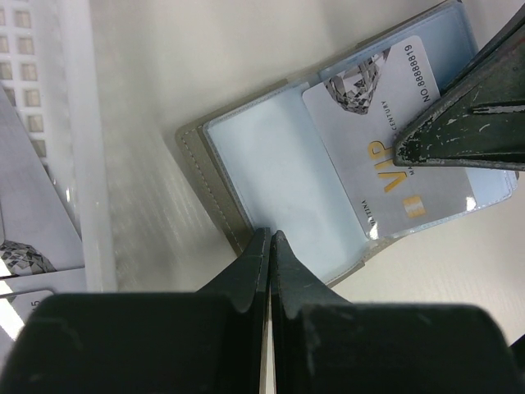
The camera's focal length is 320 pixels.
### If the silvery VIP-printed credit card near (361,135) were nudged toward the picture's centre line, which way would it travel, left or right?
Left

### Would the silvery VIP-printed credit card near (361,135) have to move rightward in the picture to reach its centre?
No

